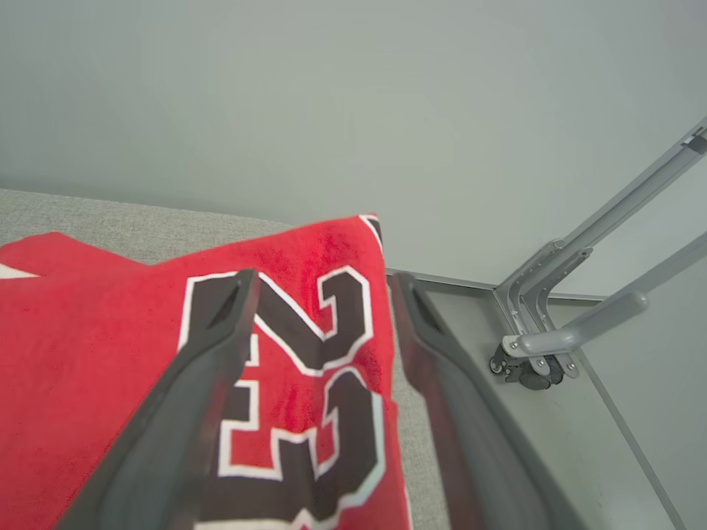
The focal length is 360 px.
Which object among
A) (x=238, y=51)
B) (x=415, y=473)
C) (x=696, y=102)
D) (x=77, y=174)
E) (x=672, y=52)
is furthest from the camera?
(x=696, y=102)

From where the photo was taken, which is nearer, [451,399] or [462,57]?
[451,399]

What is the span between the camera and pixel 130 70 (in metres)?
0.367

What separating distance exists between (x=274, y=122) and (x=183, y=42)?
0.434ft

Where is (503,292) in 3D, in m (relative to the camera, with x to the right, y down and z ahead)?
(0.327, 0.060, 0.811)

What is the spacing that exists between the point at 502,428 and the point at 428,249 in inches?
26.86

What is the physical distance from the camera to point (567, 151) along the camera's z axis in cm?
60.3

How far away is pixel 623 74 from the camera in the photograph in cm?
51.2

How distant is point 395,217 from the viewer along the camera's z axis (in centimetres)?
64.1

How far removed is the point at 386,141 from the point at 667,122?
1.543ft

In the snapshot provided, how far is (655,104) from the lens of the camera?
0.564 m

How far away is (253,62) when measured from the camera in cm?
39.3

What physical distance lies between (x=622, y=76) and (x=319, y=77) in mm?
431

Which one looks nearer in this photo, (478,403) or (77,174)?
(478,403)

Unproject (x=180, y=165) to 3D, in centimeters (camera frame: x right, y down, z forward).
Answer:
(-23.5, -13.6, 47.1)

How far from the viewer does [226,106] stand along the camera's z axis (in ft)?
1.391

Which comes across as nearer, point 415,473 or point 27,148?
point 415,473

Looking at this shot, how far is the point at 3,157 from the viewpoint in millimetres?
402

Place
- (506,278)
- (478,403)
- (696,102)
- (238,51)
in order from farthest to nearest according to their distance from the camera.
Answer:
1. (506,278)
2. (696,102)
3. (238,51)
4. (478,403)

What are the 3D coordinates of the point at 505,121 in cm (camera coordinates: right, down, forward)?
(22.1, -20.9, 53.4)

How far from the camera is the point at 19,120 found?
37.5cm

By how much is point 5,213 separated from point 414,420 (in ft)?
0.950

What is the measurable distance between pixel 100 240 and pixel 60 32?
0.905 ft
